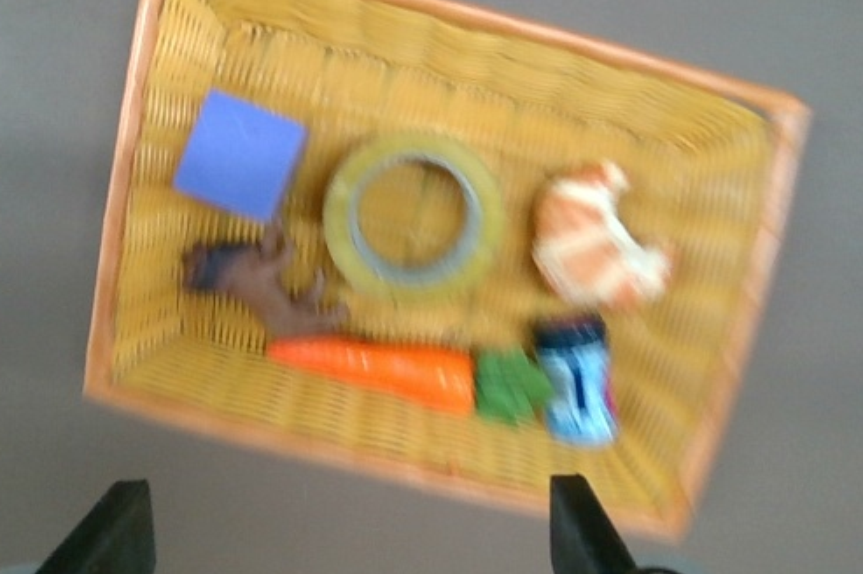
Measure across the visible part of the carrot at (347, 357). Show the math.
True span ~ 13.5 cm
Edge pixels: (276, 341), (474, 386)
Span in pixels = sqrt((474 - 276)**2 + (386 - 341)**2) = 203 px
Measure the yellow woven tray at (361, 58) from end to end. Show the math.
True span ~ 39.7 cm
Edge pixels: (114, 162), (755, 327)
Span in pixels = sqrt((755 - 114)**2 + (327 - 162)**2) = 662 px
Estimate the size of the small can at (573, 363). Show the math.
True span ~ 8.0 cm
Edge pixels: (568, 319), (584, 442)
Span in pixels = sqrt((584 - 568)**2 + (442 - 319)**2) = 124 px
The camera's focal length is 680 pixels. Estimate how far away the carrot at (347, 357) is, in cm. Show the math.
Distance from the camera = focal length * true span / span in pixels = 680 * 13.5 / 203 = 45.2 cm
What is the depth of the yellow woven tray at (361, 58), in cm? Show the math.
Distance from the camera = focal length * true span / span in pixels = 680 * 39.7 / 662 = 40.8 cm
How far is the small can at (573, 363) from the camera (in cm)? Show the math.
Distance from the camera = focal length * true span / span in pixels = 680 * 8.0 / 124 = 43.9 cm
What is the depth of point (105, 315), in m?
0.404
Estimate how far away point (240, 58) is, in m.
0.438
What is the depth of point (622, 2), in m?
0.446
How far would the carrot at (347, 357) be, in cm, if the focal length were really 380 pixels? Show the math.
Distance from the camera = focal length * true span / span in pixels = 380 * 13.5 / 203 = 25.3 cm
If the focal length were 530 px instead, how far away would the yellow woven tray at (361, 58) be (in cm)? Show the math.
Distance from the camera = focal length * true span / span in pixels = 530 * 39.7 / 662 = 31.8 cm
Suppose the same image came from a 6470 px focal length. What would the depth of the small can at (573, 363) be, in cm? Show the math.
Distance from the camera = focal length * true span / span in pixels = 6470 * 8.0 / 124 = 417.4 cm
